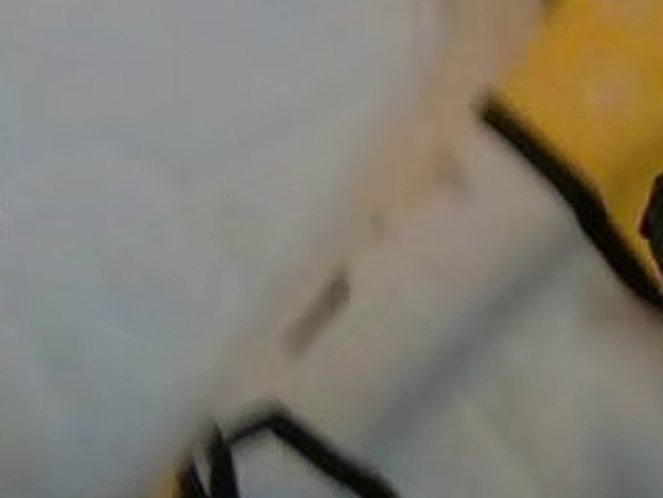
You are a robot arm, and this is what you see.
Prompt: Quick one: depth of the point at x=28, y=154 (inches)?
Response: approximately 8.4 in

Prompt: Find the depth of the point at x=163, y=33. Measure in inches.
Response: approximately 8.8 in

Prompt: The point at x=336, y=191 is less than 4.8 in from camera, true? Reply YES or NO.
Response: NO

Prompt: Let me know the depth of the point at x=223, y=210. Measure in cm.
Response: approximately 20.8 cm

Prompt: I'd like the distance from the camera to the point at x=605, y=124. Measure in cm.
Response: approximately 18.3 cm

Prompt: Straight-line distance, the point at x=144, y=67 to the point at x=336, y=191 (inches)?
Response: approximately 2.2 in

